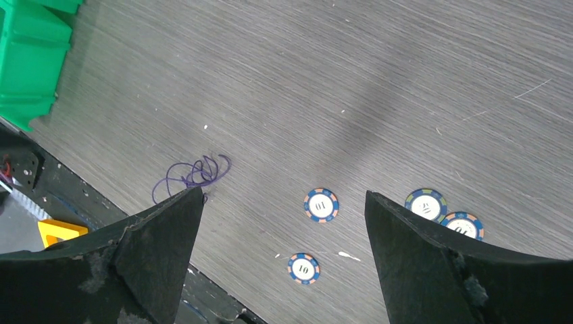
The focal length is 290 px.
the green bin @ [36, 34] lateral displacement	33 centimeters left.
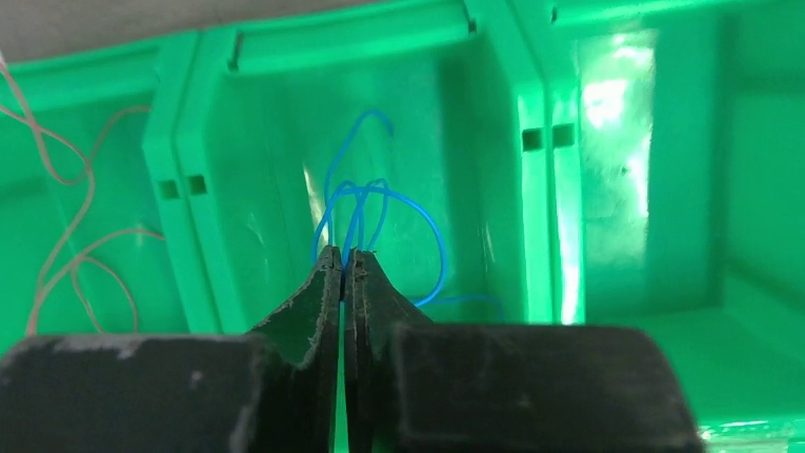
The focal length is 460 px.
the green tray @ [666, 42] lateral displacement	14 centimeters right.
